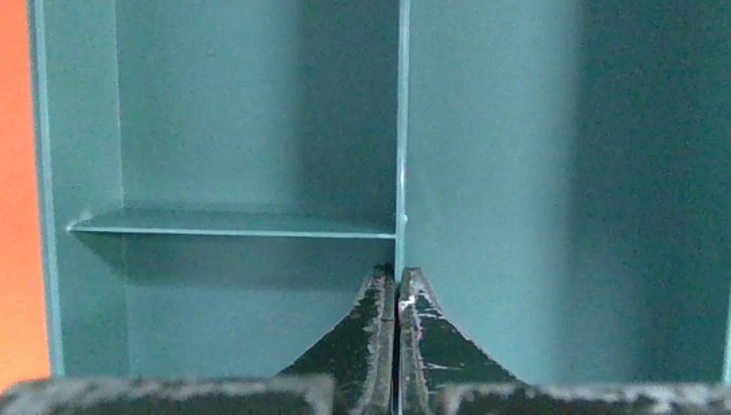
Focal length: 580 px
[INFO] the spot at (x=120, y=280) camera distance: 17.3 centimeters
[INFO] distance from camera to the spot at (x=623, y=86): 15.2 centimeters
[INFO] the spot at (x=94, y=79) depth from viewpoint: 16.2 centimeters
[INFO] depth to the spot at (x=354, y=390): 7.4 centimeters
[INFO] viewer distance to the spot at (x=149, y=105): 17.1 centimeters
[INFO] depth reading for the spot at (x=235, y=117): 16.8 centimeters
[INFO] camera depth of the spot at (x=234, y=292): 17.2 centimeters
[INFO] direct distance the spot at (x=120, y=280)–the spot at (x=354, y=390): 12.1 centimeters
